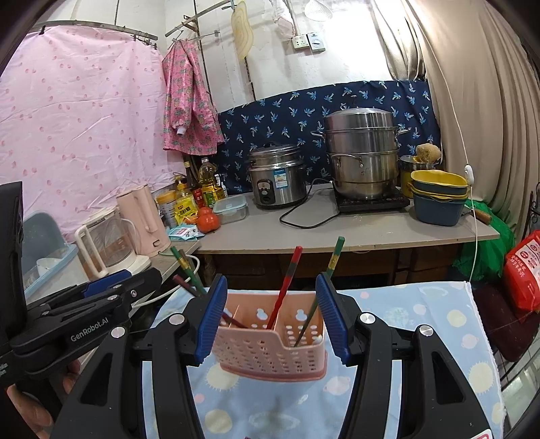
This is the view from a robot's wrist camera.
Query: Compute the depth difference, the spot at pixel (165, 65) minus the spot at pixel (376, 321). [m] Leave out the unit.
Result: 0.773
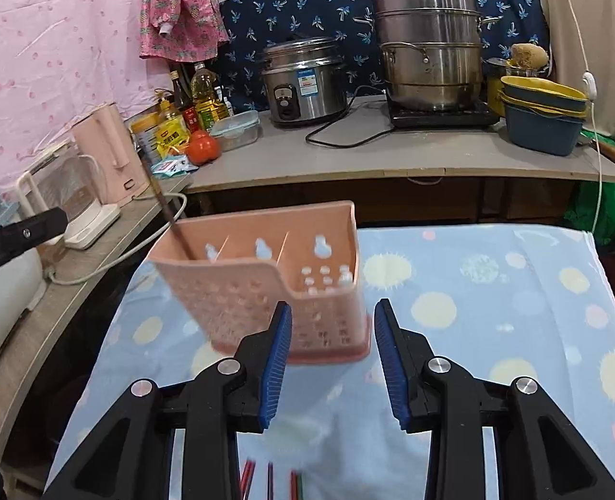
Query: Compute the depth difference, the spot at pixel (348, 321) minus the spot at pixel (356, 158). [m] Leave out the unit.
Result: -0.334
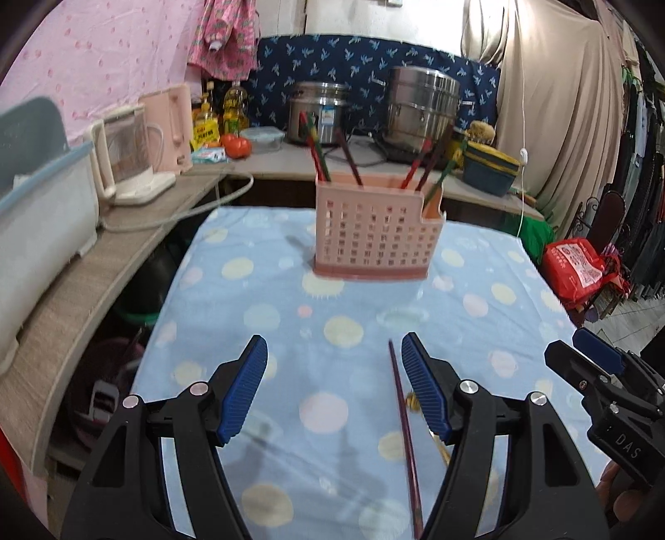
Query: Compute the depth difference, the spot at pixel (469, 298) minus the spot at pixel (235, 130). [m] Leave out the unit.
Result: -0.483
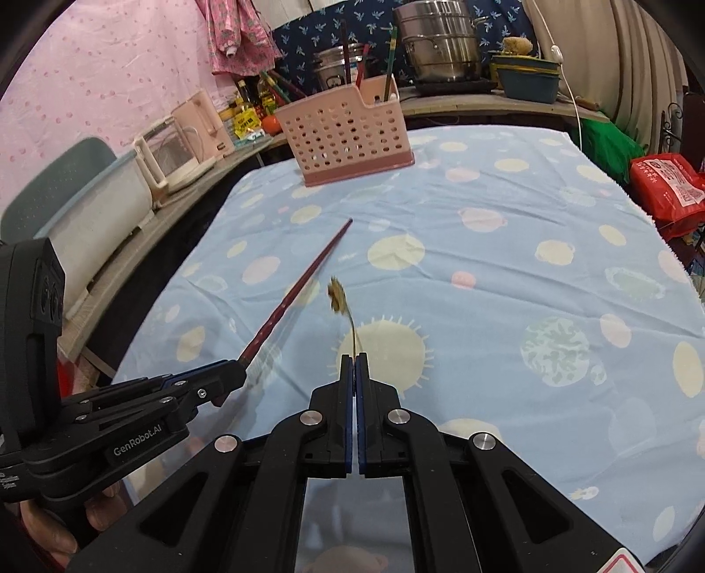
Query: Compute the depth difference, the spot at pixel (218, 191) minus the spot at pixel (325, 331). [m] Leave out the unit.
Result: 0.480
